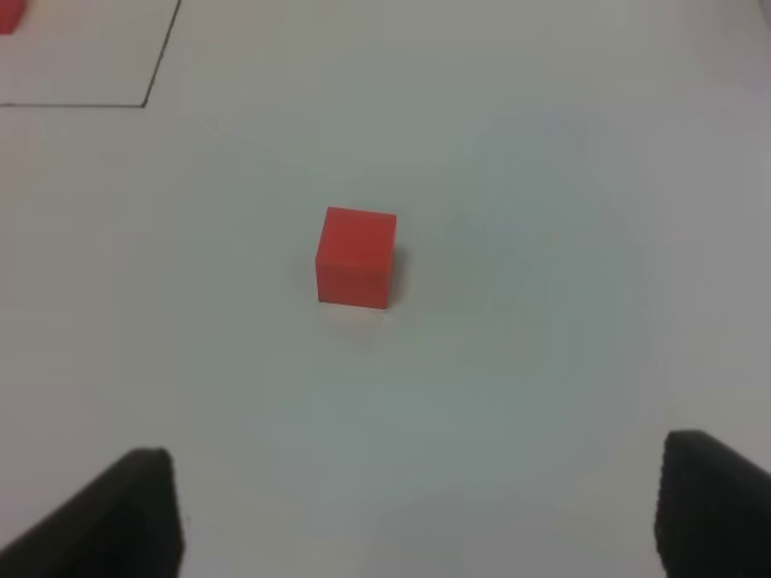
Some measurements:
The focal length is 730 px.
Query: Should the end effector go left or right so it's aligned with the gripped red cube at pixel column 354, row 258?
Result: Left
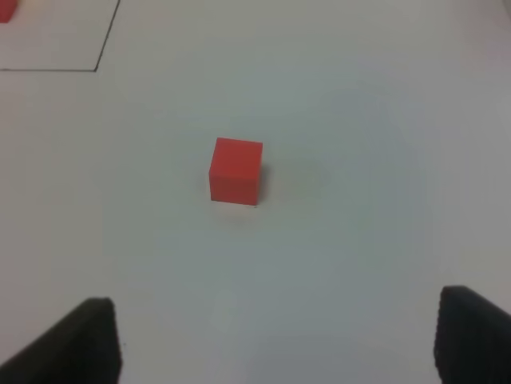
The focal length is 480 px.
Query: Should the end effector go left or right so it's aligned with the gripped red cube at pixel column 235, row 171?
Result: Left
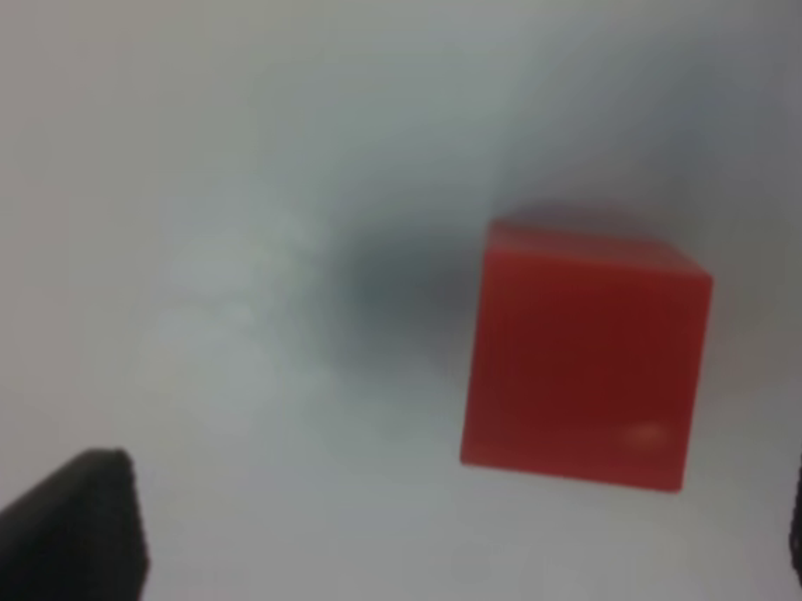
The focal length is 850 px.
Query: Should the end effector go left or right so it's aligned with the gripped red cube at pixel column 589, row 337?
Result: Right
